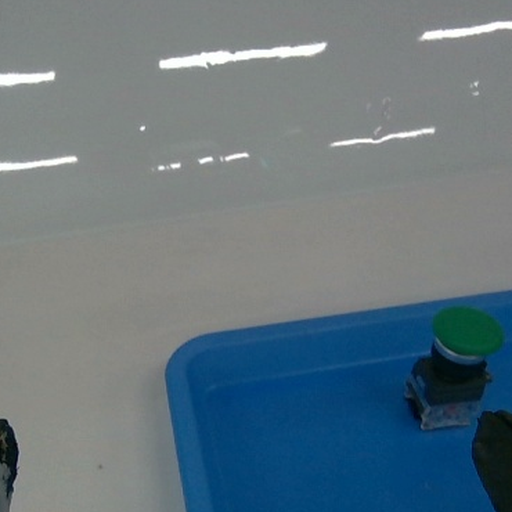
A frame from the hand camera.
Q1. Does the green button measure less than 1.6 centimetres from side to side? Return a boolean.
A1. false

Q2. I'd like the distance from the camera to the green button. (in centimeters) Digits only.
A2. 30.5

